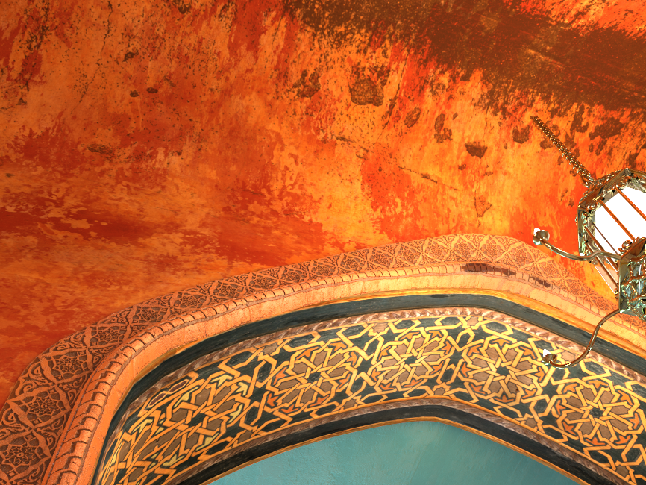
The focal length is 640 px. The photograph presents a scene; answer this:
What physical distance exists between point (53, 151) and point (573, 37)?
2956 mm

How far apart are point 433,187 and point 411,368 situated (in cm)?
116

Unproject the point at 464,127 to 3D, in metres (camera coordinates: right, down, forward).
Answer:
(0.90, -0.75, 4.11)

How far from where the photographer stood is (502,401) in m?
4.12

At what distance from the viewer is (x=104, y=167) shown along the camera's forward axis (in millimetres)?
3580

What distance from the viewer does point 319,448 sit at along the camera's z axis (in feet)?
14.7

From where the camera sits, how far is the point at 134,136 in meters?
3.70

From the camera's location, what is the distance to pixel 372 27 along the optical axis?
3.90m

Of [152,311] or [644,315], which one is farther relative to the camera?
[152,311]

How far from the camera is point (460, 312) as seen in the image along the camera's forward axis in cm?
383

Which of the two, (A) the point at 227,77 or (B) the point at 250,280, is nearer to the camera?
(B) the point at 250,280

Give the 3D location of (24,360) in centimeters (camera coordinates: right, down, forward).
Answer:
(-99, 41, 240)

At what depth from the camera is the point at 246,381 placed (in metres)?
3.22

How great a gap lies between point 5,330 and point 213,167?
1.50m

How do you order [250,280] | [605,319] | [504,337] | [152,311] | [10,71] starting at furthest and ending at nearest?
[504,337] > [10,71] > [250,280] > [152,311] > [605,319]

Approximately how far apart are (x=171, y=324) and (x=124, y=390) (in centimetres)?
33

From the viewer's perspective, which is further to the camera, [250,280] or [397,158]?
[397,158]

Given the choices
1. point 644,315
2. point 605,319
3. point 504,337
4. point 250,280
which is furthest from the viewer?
point 504,337

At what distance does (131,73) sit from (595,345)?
3129 mm

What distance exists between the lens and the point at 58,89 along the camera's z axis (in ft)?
12.2

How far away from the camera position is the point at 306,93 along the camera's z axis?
3.97m

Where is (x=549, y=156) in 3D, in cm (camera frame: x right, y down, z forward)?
(153, -60, 421)

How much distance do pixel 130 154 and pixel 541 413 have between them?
2965 millimetres
